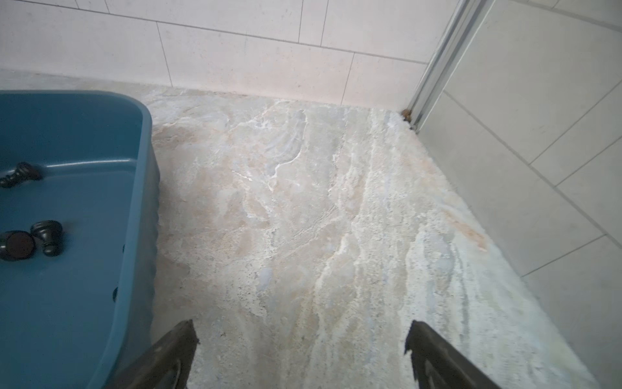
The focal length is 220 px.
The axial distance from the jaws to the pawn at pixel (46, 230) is eight centimetres.
